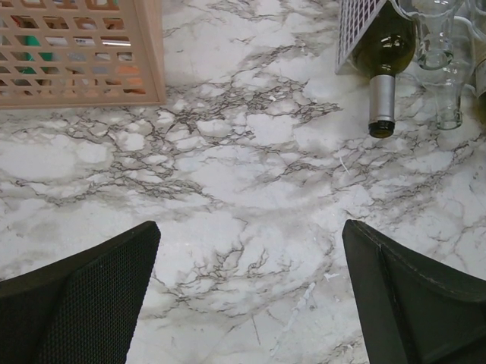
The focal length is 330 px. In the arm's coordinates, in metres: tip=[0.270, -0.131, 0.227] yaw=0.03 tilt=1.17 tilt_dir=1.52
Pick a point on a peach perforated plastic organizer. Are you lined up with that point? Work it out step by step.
Peach perforated plastic organizer: at (49, 53)
Going straight down, the gripper lands at: (221, 259)
Offset right in the image: about -0.159 m
Offset up in the image: about 0.164 m
Image right, in the arm's axes = (cos(yaw), sin(yaw)) = (cos(0.03), sin(0.03)) = (1.000, 0.030)
Image up, in the arm's axes = (-sin(yaw), cos(yaw)) = (-0.030, 1.000)
Move = offset right * image right + offset up * image up = -0.159 * (1.000, 0.030) + 0.164 * (-0.030, 1.000) = (-0.164, 0.159) m
Target = tip + move = (0.270, -0.131) + (-0.164, 0.159) = (0.106, 0.028) m
Length of the move = sqrt((-0.164)^2 + 0.159^2) = 0.228 m
Lined up (within 0.02 m)? 0.228 >= 0.02, so no
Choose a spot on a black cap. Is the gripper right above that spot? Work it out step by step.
Black cap: at (380, 128)
Going straight down, the gripper lands at: (221, 259)
Offset right in the image: about 0.166 m
Offset up in the image: about 0.139 m
Image right, in the arm's axes = (cos(yaw), sin(yaw)) = (cos(0.03), sin(0.03)) = (1.000, 0.030)
Image up, in the arm's axes = (-sin(yaw), cos(yaw)) = (-0.030, 1.000)
Move = offset right * image right + offset up * image up = 0.166 * (1.000, 0.030) + 0.139 * (-0.030, 1.000) = (0.162, 0.144) m
Target = tip + move = (0.270, -0.131) + (0.162, 0.144) = (0.432, 0.013) m
Length of the move = sqrt(0.162^2 + 0.144^2) = 0.217 m
Lined up (within 0.02 m)? 0.217 >= 0.02, so no
